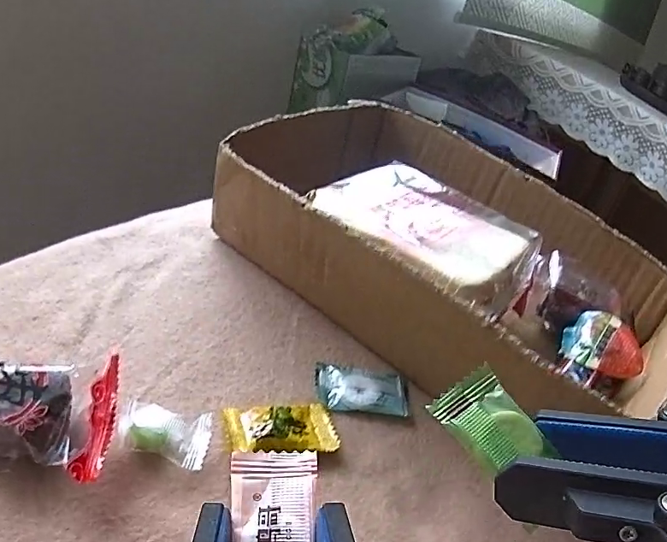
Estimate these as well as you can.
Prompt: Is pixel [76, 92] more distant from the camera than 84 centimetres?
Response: No.

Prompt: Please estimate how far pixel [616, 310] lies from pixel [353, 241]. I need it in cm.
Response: 17.6 centimetres.

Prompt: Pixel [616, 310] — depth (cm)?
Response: 28.9 centimetres.

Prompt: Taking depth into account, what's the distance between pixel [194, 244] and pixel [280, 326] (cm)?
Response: 8.1 centimetres.

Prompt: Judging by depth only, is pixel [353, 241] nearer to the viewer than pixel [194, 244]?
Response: Yes.

